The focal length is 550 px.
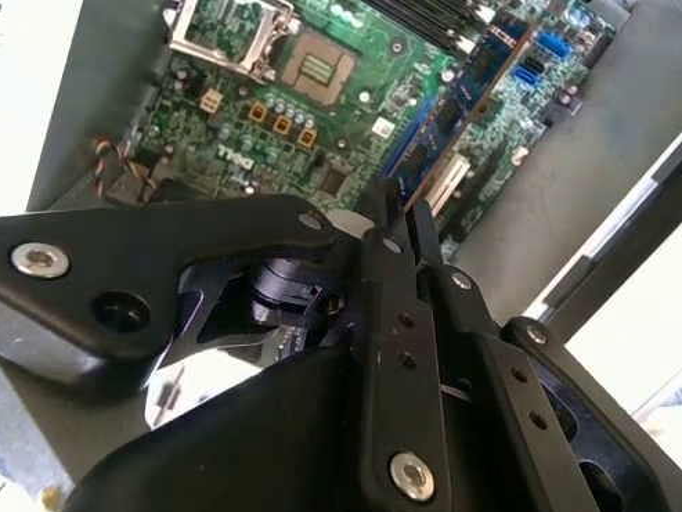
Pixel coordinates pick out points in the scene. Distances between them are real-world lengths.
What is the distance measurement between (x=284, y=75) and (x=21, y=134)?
16.7 centimetres

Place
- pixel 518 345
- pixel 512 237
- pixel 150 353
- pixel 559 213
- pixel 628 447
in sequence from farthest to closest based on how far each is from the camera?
1. pixel 512 237
2. pixel 559 213
3. pixel 518 345
4. pixel 628 447
5. pixel 150 353

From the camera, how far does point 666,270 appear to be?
1.463 ft

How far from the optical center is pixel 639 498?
86mm

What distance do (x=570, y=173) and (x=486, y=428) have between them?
0.28 meters

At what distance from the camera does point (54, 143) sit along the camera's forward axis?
252 mm

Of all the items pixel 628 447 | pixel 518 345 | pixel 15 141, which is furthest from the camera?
pixel 15 141

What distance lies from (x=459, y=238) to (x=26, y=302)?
14.72 inches

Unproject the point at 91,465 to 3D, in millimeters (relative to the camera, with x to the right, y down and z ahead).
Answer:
(-28, 24, 65)

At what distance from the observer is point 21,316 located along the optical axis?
0.07 meters

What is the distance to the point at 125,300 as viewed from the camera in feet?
0.25

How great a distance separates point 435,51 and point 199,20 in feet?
0.49

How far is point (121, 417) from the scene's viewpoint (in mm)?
71

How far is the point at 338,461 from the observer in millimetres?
70

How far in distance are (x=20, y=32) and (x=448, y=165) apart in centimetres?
26.3

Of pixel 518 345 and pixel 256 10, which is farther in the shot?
pixel 256 10

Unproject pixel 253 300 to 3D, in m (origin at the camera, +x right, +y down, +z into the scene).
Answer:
(-0.017, 0.009, 0.110)

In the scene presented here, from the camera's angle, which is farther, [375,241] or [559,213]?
[559,213]

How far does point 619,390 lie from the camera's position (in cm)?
52.4

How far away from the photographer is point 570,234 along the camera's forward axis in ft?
0.99

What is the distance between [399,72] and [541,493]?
1.059 feet

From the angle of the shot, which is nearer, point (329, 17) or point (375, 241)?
point (375, 241)

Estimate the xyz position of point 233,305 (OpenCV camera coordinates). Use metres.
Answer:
(-0.021, 0.009, 0.108)
